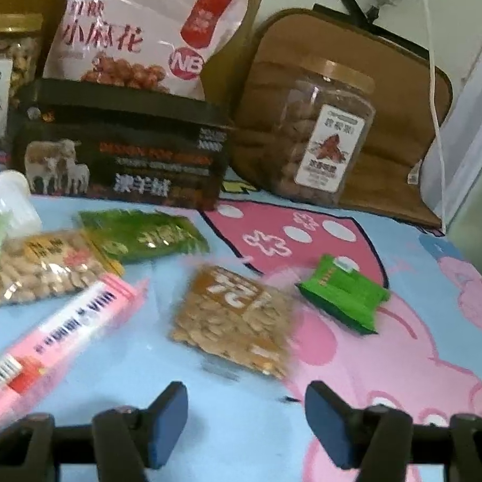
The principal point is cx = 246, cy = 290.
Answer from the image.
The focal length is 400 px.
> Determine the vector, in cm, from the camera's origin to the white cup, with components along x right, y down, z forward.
(-16.6, -6.7, 23.0)
